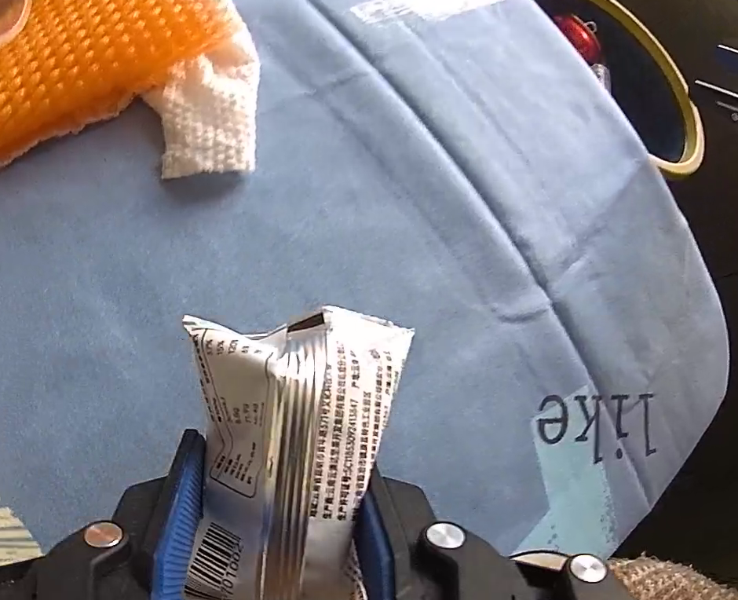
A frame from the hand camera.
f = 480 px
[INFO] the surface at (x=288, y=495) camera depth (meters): 0.088
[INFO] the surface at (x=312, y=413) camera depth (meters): 0.092
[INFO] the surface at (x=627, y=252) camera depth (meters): 0.238
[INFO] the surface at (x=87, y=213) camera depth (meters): 0.157
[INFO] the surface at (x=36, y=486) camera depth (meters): 0.130
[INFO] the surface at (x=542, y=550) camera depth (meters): 0.184
